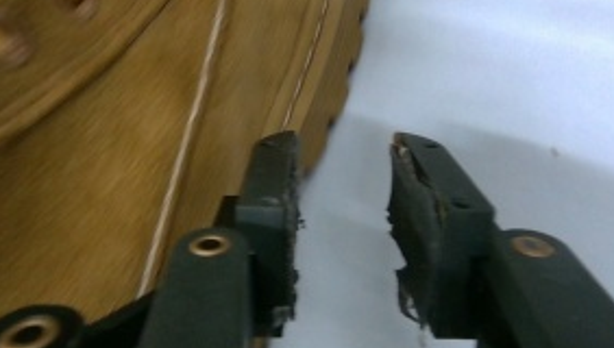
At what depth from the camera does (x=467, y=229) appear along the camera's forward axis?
2.92 inches

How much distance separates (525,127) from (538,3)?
4.1cm

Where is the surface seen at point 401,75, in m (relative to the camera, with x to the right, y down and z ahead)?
(0.032, -0.034, 0.158)

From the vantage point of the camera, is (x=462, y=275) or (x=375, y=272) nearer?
(x=462, y=275)

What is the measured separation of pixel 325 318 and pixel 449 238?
90mm

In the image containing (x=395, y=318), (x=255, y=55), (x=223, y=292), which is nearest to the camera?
(x=223, y=292)

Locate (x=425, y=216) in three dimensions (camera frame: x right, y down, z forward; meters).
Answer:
(0.020, 0.007, 0.082)

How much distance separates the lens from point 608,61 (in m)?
0.139

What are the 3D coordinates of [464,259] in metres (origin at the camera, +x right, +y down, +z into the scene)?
(0.025, 0.013, 0.076)

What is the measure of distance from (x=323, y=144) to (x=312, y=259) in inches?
1.52

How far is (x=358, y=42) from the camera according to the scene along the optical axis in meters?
0.162

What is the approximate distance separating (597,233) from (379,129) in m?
0.070

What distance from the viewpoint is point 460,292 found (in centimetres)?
7.7

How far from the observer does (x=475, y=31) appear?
0.152 meters

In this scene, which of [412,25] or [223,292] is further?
[412,25]

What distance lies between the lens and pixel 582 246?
0.136 m

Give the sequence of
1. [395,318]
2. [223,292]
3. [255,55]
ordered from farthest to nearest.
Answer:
1. [395,318]
2. [255,55]
3. [223,292]

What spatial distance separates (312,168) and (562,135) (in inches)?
3.09

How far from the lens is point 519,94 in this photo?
0.479 feet

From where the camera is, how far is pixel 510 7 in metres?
0.150

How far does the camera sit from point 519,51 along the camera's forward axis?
0.484 feet

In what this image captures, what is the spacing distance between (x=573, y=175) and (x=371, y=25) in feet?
0.265

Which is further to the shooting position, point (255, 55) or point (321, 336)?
point (321, 336)
